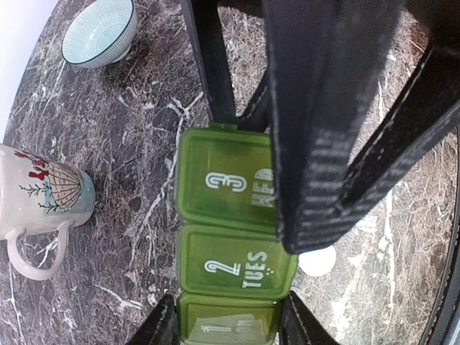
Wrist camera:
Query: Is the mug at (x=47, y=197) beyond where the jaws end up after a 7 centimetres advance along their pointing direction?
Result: yes
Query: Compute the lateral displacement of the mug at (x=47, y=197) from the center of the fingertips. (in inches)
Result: 7 left
